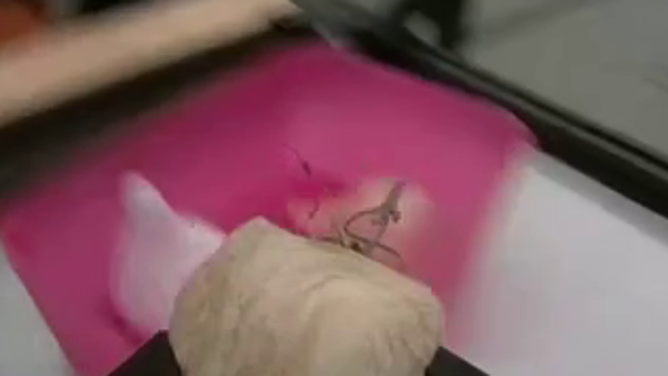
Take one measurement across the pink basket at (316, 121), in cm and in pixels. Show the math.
Physical size: about 19.9 cm
Edges: (10, 254), (529, 144)
Size in the image = sqrt((529 - 10)^2 + (254 - 144)^2) = 531 px
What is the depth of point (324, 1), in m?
0.48
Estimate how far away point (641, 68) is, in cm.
203.9
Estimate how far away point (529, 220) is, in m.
0.33
